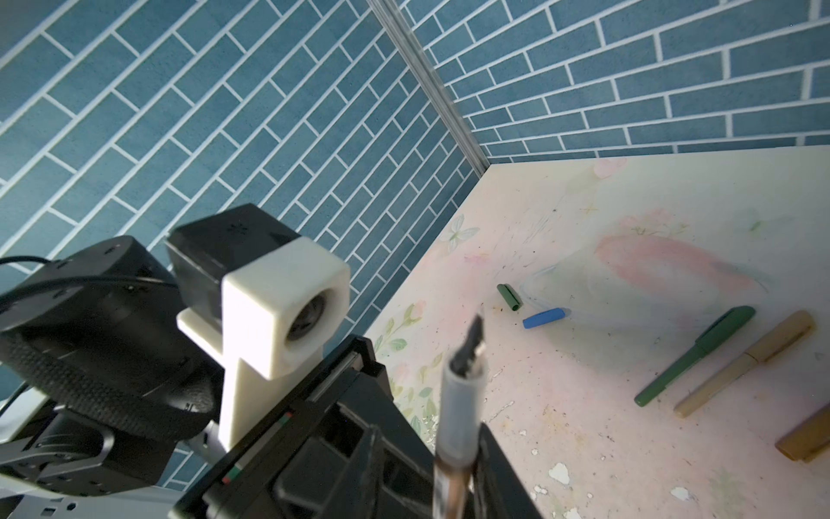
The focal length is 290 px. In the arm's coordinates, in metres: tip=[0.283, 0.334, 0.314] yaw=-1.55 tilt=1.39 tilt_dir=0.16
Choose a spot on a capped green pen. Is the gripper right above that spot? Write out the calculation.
Capped green pen: at (696, 359)
Going straight down, the gripper lands: below the image
Gap right in the image ≈ 0.134 m
Gap up in the image ≈ 0.130 m
Image right, in the arm's axes = (cos(yaw), sin(yaw)) = (cos(-1.55), sin(-1.55)) = (0.021, -1.000)
Image up, in the arm's axes = (-sin(yaw), cos(yaw)) = (1.000, 0.021)
Move = gap right × image right + gap up × image up = 0.134 × (0.021, -1.000) + 0.130 × (1.000, 0.021) = (0.133, -0.131) m
New position = tip + move = (0.283, 0.334) + (0.133, -0.131) = (0.416, 0.203) m
Length of the move = √(0.133² + (-0.131)²) = 0.187 m
Lined up (within 0.02 m)? 0.187 ≥ 0.02, so no
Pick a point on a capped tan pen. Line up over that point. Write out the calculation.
Capped tan pen: at (746, 368)
Going straight down, the gripper lands: below the image
Gap right in the image ≈ 0.161 m
Gap up in the image ≈ 0.111 m
Image right, in the arm's axes = (cos(yaw), sin(yaw)) = (cos(-1.55), sin(-1.55)) = (0.021, -1.000)
Image up, in the arm's axes = (-sin(yaw), cos(yaw)) = (1.000, 0.021)
Move = gap right × image right + gap up × image up = 0.161 × (0.021, -1.000) + 0.111 × (1.000, 0.021) = (0.114, -0.159) m
New position = tip + move = (0.283, 0.334) + (0.114, -0.159) = (0.397, 0.175) m
Length of the move = √(0.114² + (-0.159)²) = 0.196 m
Already lined up (within 0.02 m)? 0.196 ≥ 0.02, so no
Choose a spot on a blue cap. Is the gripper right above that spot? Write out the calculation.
Blue cap: at (544, 318)
Going straight down, the gripper lands: below the image
Gap right in the image ≈ 0.014 m
Gap up in the image ≈ 0.243 m
Image right, in the arm's axes = (cos(yaw), sin(yaw)) = (cos(-1.55), sin(-1.55)) = (0.021, -1.000)
Image up, in the arm's axes = (-sin(yaw), cos(yaw)) = (1.000, 0.021)
Move = gap right × image right + gap up × image up = 0.014 × (0.021, -1.000) + 0.243 × (1.000, 0.021) = (0.243, -0.009) m
New position = tip + move = (0.283, 0.334) + (0.243, -0.009) = (0.526, 0.325) m
Length of the move = √(0.243² + (-0.009)²) = 0.243 m
Lined up (within 0.02 m)? 0.243 ≥ 0.02, so no
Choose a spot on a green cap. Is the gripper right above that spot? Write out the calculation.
Green cap: at (509, 296)
Going straight down, the gripper lands: below the image
Gap right in the image ≈ -0.023 m
Gap up in the image ≈ 0.305 m
Image right, in the arm's axes = (cos(yaw), sin(yaw)) = (cos(-1.55), sin(-1.55)) = (0.021, -1.000)
Image up, in the arm's axes = (-sin(yaw), cos(yaw)) = (1.000, 0.021)
Move = gap right × image right + gap up × image up = -0.023 × (0.021, -1.000) + 0.305 × (1.000, 0.021) = (0.305, 0.029) m
New position = tip + move = (0.283, 0.334) + (0.305, 0.029) = (0.588, 0.363) m
Length of the move = √(0.305² + 0.029²) = 0.306 m
Lined up (within 0.02 m)? 0.306 ≥ 0.02, so no
